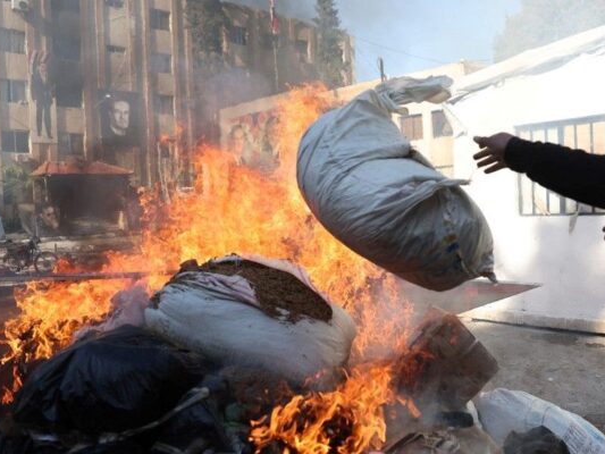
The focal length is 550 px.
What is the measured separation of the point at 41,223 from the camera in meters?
15.2

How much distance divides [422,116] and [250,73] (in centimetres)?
890

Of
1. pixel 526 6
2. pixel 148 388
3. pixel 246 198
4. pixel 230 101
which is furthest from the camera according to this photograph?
pixel 230 101

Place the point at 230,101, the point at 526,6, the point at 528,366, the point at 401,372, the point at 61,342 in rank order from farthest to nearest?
the point at 230,101
the point at 526,6
the point at 528,366
the point at 61,342
the point at 401,372

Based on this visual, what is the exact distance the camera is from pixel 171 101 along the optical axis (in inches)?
330

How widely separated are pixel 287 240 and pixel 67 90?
23.4 feet

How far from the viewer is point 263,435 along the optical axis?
1838 mm

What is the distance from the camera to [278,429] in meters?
1.87

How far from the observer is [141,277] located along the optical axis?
315 centimetres

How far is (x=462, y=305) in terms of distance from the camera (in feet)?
11.8

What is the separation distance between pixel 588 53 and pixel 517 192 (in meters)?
1.71

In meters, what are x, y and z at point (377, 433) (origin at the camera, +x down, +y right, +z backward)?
(0.77, 0.28, -2.05)

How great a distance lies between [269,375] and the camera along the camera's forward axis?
199 cm

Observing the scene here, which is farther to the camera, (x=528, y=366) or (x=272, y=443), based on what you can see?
(x=528, y=366)

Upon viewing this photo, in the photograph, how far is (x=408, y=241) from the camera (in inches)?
67.2

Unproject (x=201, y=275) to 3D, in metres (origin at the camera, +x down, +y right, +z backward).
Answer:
(0.20, -0.42, -2.26)

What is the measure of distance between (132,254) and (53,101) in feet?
24.0

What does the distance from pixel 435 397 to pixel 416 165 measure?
3.38 feet

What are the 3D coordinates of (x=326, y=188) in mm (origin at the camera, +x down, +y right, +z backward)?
(-126, 79, -1824)

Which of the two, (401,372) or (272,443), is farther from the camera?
(401,372)

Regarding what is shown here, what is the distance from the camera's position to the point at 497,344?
578 cm

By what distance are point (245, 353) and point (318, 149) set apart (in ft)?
2.60

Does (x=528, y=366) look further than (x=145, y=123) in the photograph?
No
